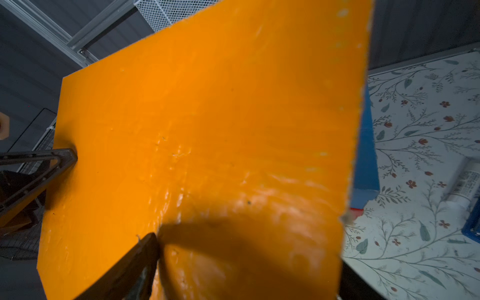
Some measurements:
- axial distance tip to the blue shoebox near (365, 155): 14.0cm
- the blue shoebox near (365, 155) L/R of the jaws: right
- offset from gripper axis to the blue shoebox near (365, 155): right: 18.1cm; down: 2.5cm
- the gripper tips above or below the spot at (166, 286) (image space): above
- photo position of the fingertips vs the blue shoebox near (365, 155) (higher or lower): lower
